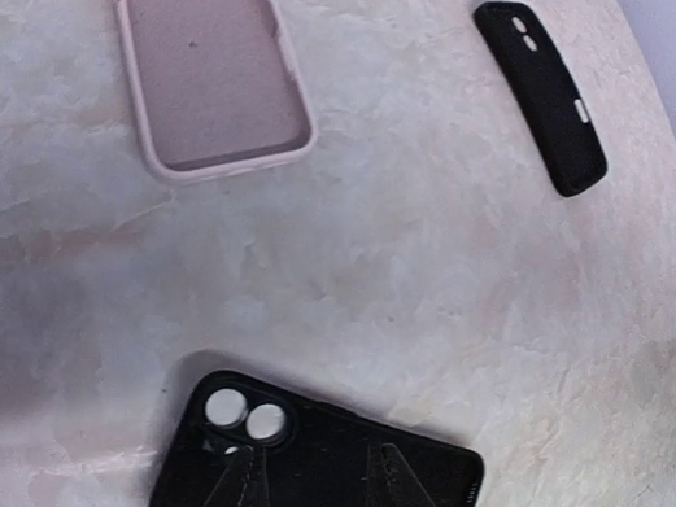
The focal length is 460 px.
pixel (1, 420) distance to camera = 130 millimetres
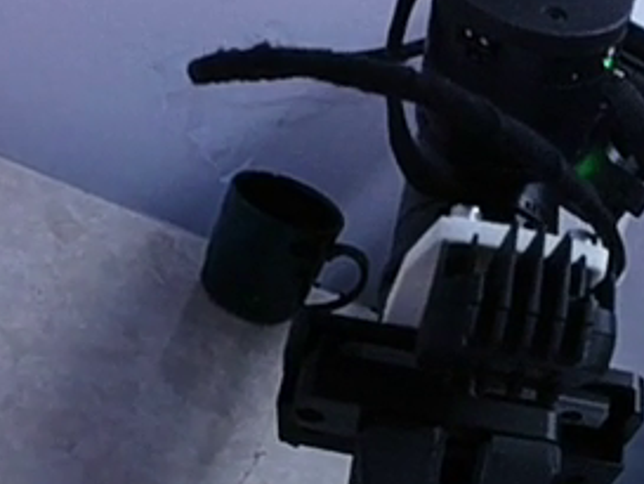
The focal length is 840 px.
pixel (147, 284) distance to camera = 601 millimetres
